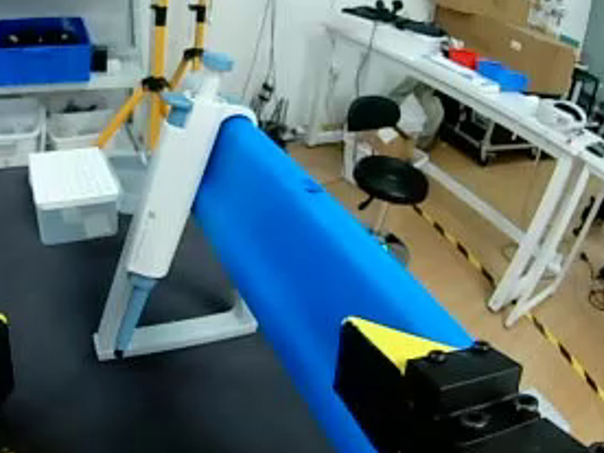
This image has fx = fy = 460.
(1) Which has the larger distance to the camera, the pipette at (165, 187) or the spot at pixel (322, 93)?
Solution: The spot at pixel (322, 93)
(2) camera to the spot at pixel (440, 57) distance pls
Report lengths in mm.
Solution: Approximately 1947 mm
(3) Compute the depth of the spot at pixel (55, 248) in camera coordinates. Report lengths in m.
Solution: Approximately 0.504 m
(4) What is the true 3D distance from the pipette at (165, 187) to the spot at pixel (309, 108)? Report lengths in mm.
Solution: Approximately 2811 mm
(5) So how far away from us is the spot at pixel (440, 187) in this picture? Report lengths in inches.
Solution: Approximately 106.0 in
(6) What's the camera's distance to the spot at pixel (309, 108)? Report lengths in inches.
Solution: Approximately 116.8 in
